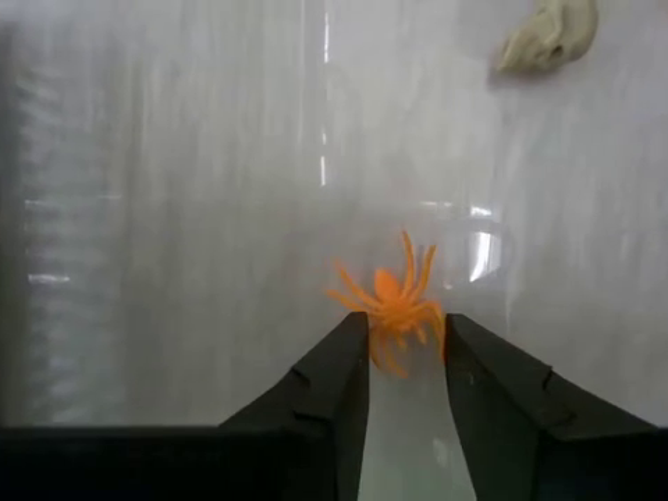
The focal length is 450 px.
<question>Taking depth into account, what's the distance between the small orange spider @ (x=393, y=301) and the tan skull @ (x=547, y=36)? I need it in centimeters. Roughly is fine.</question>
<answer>7 cm</answer>
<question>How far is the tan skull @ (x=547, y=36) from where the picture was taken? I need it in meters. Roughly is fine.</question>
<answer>0.10 m</answer>
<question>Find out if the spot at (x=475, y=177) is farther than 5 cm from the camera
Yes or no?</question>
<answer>yes</answer>
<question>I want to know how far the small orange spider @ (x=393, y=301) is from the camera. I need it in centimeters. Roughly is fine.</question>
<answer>11 cm</answer>
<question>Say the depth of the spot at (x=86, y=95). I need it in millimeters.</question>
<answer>119 mm</answer>
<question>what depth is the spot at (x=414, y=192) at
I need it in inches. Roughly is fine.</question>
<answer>4 in</answer>
